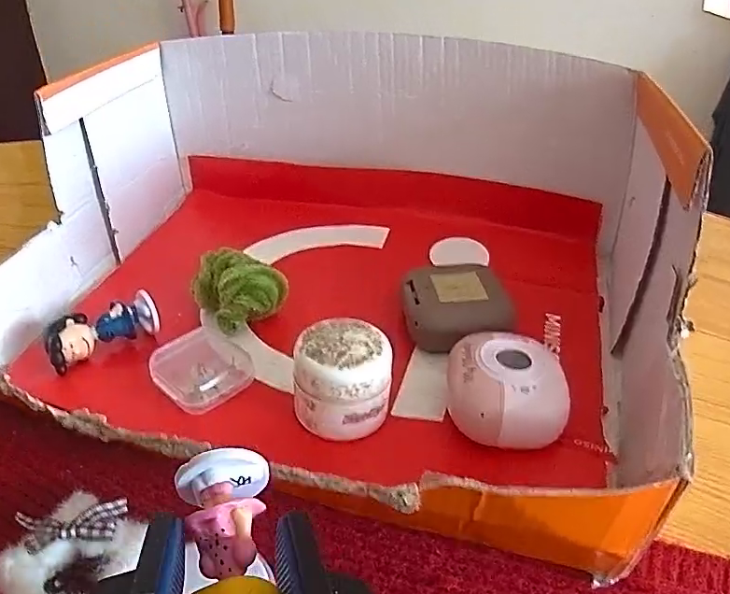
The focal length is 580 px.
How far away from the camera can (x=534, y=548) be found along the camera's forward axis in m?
0.158

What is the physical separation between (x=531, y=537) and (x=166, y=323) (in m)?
0.189

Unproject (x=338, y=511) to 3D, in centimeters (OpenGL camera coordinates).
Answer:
(-0.7, -7.1, -18.3)

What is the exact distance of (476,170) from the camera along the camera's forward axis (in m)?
0.316

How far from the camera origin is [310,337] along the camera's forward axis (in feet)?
0.667

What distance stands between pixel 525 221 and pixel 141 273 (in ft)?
0.706

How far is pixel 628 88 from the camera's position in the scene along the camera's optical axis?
0.260 metres

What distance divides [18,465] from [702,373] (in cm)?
31.4

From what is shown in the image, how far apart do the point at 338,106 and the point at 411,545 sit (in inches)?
9.44

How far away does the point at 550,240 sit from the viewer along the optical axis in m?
0.314

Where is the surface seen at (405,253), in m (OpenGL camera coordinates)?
(0.022, 0.024, -0.312)

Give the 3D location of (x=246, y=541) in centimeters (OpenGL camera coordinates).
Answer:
(-2.2, -4.7, -10.2)

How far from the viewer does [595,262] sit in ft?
0.987

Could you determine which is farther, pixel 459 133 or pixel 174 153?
pixel 174 153

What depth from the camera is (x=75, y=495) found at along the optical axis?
170mm

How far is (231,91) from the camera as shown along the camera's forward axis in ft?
1.073

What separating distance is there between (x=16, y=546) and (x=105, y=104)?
22.8 cm

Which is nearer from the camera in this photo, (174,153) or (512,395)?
(512,395)

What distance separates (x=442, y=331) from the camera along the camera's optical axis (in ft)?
0.777

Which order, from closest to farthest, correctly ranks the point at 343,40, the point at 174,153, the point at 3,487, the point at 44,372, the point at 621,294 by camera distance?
the point at 3,487 < the point at 44,372 < the point at 621,294 < the point at 343,40 < the point at 174,153

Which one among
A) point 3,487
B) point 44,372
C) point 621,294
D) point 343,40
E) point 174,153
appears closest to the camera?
point 3,487

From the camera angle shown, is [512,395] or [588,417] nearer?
[512,395]

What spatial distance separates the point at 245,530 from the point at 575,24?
4.188ft
